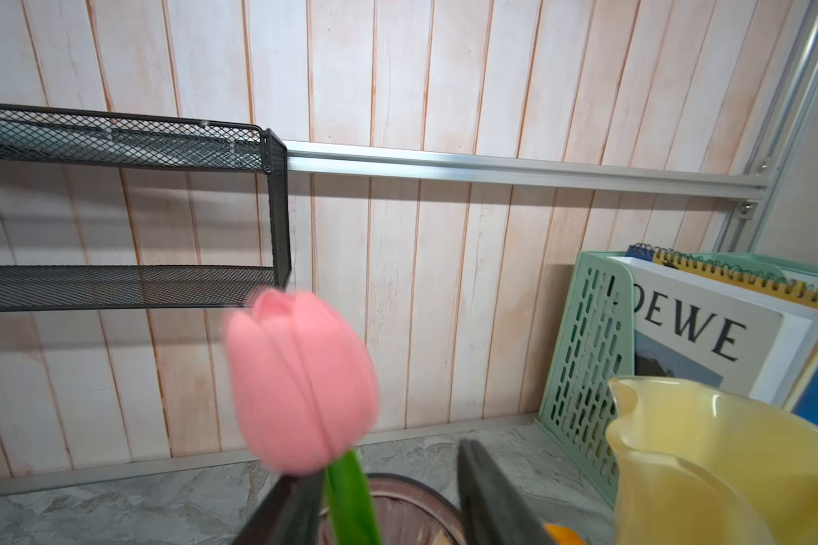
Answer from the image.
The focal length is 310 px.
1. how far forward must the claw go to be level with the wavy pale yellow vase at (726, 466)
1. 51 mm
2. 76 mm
2.
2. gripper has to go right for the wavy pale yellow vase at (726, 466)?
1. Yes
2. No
1.
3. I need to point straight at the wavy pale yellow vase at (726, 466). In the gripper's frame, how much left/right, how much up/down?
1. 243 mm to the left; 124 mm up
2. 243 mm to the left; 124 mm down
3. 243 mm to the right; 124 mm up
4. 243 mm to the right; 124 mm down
4.
